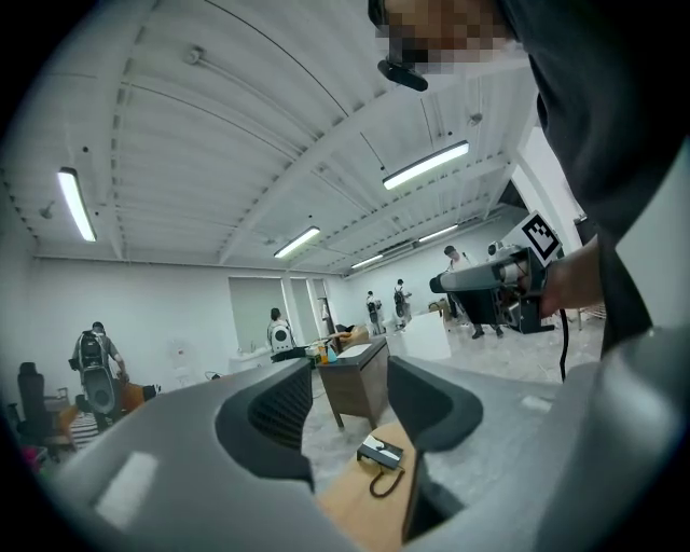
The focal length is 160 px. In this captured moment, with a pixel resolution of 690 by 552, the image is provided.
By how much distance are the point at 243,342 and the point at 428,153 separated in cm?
459.7

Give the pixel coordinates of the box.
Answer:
[380,453]

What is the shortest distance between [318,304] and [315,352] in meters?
1.862

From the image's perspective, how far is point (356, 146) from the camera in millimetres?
1508

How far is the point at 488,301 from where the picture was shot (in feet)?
0.576

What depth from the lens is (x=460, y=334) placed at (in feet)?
9.420

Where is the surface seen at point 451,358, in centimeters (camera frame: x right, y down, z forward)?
(162.0, 126.8, 209.5)

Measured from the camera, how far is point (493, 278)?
0.142 metres

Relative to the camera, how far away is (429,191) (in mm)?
2481

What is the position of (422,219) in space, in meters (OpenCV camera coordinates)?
(1.934, -1.476, 3.799)

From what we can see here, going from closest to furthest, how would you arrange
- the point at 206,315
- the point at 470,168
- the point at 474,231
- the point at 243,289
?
the point at 470,168 → the point at 206,315 → the point at 243,289 → the point at 474,231

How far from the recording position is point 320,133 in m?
1.273

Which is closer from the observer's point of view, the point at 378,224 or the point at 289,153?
the point at 289,153

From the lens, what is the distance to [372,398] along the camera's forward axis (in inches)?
48.78

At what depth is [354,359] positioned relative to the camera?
1.390 meters

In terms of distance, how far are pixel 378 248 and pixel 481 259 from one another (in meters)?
3.198

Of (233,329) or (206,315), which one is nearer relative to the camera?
(206,315)

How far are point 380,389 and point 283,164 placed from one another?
2582mm
